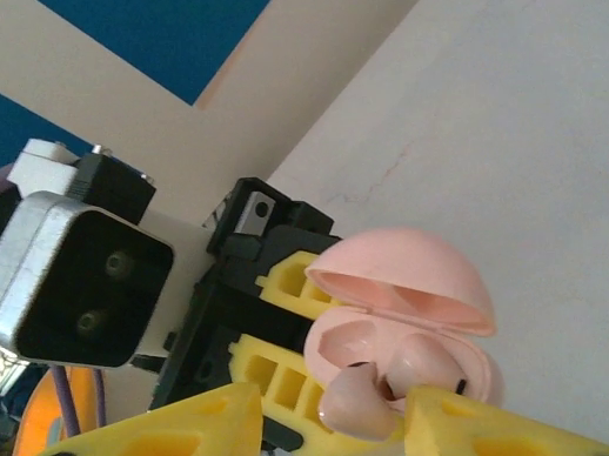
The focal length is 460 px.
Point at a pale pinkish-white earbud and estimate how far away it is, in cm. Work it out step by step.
Pixel: (354, 409)
Edges: (340, 372), (367, 438)
Apparent span = sqrt((367 - 340)^2 + (438 - 372)^2) = 71 px
True span: about 1.4 cm
Distance = focal length * true span / apparent span = 460 * 1.4 / 71 = 9.1 cm
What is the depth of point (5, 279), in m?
0.117
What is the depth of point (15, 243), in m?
0.119
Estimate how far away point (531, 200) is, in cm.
33.6
